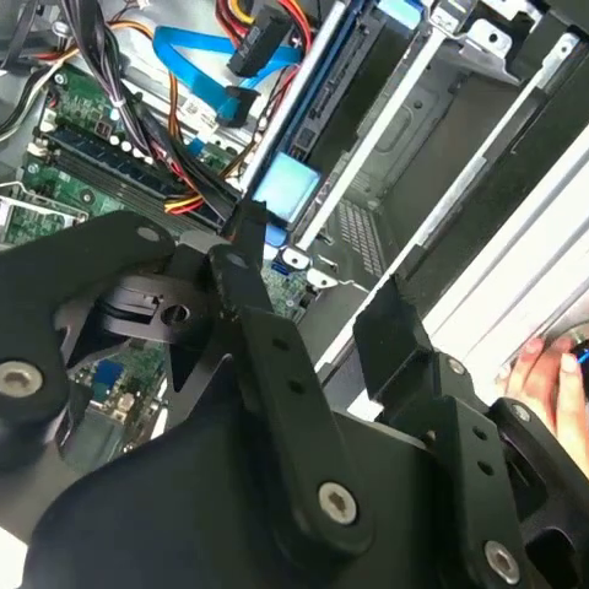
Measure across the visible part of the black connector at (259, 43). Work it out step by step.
Physical size ≈ 1.1 cm
Opposite edges: (246, 35), (273, 52)
Size in the image = √((273 − 246)² + (52 − 35)²) = 32 px
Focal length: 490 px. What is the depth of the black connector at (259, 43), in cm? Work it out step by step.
Depth = focal length × physical size / size in the image = 490 × 1.1 / 32 = 16.8 cm
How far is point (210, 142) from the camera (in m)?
0.31
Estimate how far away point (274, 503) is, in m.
0.06
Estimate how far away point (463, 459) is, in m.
0.08
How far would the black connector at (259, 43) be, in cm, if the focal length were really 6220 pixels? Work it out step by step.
Depth = focal length × physical size / size in the image = 6220 × 1.1 / 32 = 213.8 cm
